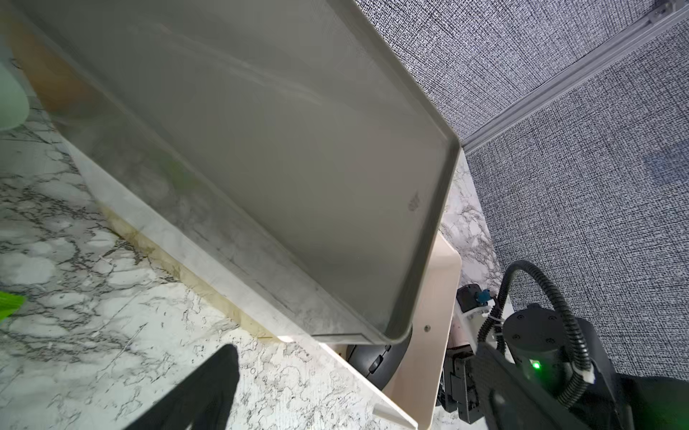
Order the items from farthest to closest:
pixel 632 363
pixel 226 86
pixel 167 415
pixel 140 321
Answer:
1. pixel 632 363
2. pixel 140 321
3. pixel 226 86
4. pixel 167 415

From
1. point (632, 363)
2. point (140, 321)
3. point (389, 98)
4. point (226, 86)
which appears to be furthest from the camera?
point (632, 363)

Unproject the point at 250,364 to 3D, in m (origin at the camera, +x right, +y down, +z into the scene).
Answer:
(-0.105, 0.149, 0.258)

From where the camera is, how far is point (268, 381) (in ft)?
0.862

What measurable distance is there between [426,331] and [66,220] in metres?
0.389

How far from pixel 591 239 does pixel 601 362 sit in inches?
20.46

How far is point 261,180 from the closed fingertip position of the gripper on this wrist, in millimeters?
75

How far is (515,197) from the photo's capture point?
0.696 metres

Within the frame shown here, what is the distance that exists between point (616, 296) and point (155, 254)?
85.1cm

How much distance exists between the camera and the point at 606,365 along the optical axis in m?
0.204

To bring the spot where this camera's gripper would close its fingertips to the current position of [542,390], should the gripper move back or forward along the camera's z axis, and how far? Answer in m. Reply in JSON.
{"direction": "back", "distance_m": 0.027}

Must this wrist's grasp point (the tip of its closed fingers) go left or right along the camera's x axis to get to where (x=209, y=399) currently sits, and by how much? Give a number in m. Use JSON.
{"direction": "left", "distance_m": 0.044}

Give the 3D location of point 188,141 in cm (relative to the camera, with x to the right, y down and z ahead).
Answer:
(-5.9, -2.6, 8.9)

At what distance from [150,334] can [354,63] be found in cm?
28.0

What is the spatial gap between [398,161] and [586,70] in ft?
2.471

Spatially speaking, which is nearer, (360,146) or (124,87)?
(124,87)

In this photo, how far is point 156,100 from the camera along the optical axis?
0.283 feet

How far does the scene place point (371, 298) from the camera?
0.123 m

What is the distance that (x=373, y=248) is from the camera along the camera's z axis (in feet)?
0.433

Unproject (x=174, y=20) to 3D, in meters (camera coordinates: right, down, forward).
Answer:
(-0.072, -0.076, 0.100)

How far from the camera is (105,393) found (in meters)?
0.195

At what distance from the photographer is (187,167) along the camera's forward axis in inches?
3.29

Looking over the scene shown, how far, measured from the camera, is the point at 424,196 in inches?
6.80

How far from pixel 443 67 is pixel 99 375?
27.90 inches

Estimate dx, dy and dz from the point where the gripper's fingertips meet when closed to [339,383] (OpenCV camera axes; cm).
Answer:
(-1.1, 14.9, 21.2)

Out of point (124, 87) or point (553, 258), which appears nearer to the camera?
point (124, 87)

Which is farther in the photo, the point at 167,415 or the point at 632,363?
the point at 632,363
